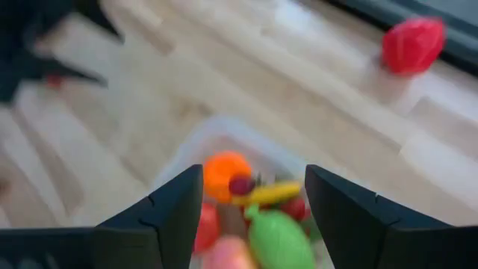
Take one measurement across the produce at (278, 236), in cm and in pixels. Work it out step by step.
True size ≈ 5.0 cm
Edges: (249, 236), (306, 236)
Size in pixels = 306 − 249 = 57 px
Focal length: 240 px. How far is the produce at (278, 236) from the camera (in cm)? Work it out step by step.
Depth = focal length × true size / size in pixels = 240 × 5.0 / 57 = 21.1 cm
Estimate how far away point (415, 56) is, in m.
0.263
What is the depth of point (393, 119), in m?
0.278
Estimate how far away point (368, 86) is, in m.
0.297
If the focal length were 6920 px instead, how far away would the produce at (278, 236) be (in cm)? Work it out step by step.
Depth = focal length × true size / size in pixels = 6920 × 5.0 / 57 = 607.0 cm
